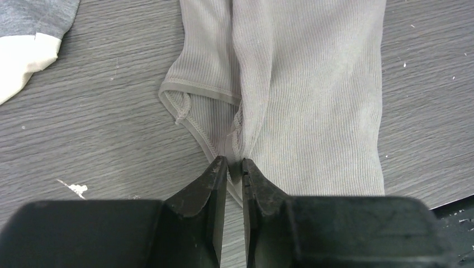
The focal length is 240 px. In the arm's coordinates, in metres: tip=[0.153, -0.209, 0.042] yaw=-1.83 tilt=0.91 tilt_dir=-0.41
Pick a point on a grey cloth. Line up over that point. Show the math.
Grey cloth: at (270, 90)
Spot straight below the gripper: (231, 163)
Error right in the image ≈ 0.028 m
Error up in the image ≈ 0.049 m
Image right, in the arm's axes = (cos(yaw), sin(yaw)) = (cos(-1.83), sin(-1.83)) = (-0.256, -0.967)
Image up, in the arm's axes = (-sin(yaw), cos(yaw)) = (0.967, -0.256)
Move = error right × image right + error up × image up = 0.028 × (-0.256, -0.967) + 0.049 × (0.967, -0.256) = (0.040, -0.040) m
New position = tip + move = (0.153, -0.209) + (0.040, -0.040) = (0.193, -0.249) m
Distance to move = √(0.040² + (-0.040)²) = 0.057 m
Already lined up (within 0.02 m)? 0.057 ≥ 0.02, so no
